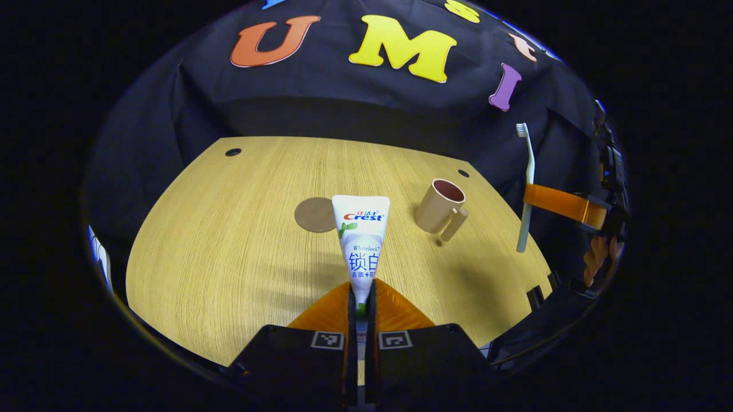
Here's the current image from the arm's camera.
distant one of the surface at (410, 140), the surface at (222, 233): surface at (410, 140)
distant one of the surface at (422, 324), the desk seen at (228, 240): desk seen at (228, 240)
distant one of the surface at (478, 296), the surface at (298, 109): surface at (298, 109)
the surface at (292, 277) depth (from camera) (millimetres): 216
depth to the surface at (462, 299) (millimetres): 235
